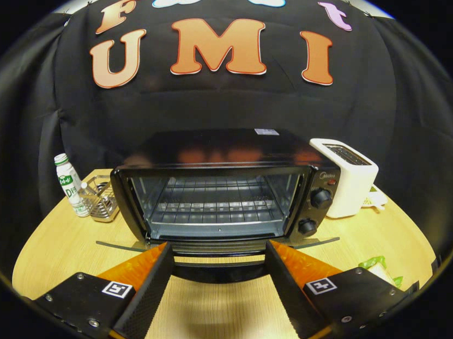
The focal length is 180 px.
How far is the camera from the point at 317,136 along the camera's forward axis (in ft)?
2.26

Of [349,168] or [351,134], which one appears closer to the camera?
[349,168]

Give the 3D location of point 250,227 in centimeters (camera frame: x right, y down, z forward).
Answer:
(4.3, 12.0, 30.4)

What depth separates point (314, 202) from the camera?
0.24 m

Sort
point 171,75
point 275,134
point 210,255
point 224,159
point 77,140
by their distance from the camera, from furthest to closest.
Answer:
point 77,140 > point 171,75 > point 275,134 > point 210,255 > point 224,159

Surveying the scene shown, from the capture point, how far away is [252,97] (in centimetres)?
60.4

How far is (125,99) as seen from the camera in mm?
578

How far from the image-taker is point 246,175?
216 millimetres

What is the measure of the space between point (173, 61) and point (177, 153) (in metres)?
0.52

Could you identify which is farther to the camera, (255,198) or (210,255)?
(255,198)

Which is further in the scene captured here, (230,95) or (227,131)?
(230,95)

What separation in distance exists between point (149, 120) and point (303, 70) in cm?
65.2

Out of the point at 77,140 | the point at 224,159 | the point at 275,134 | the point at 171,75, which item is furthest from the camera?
the point at 77,140

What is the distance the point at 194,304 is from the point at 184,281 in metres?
0.05

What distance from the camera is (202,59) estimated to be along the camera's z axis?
523 millimetres

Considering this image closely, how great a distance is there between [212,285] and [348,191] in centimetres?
34.4

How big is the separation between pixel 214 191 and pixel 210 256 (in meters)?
0.17

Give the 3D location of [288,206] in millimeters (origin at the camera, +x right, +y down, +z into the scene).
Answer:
(101, 70, 274)

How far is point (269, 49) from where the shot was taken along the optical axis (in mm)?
509

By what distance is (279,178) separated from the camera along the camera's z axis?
32.0 cm

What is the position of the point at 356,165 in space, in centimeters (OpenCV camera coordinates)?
(28.0, -1.3, 31.1)

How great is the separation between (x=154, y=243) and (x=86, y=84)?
0.81m

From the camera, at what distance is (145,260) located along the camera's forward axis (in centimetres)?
10.4
